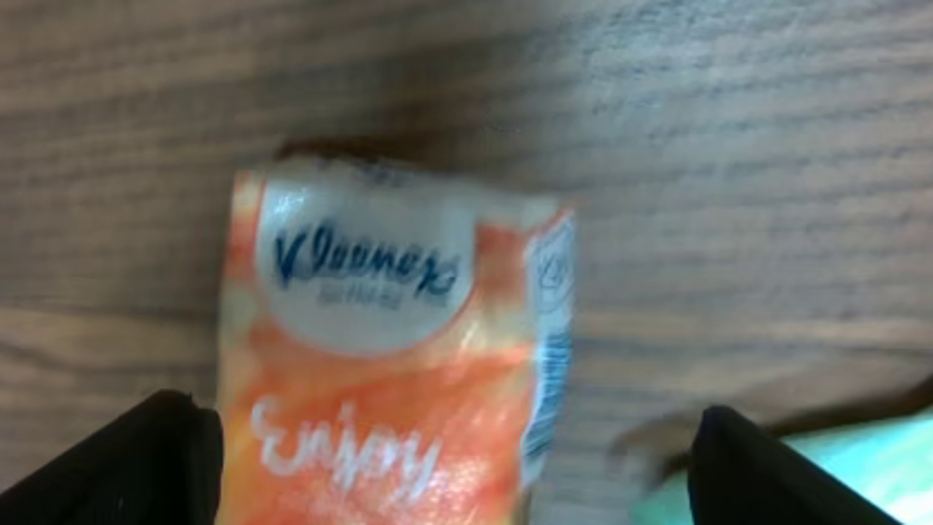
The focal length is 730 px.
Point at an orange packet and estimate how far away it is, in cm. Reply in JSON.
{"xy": [396, 298], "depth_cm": 11.6}
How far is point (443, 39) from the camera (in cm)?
14.0
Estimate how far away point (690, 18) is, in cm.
13.6
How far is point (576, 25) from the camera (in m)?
0.14
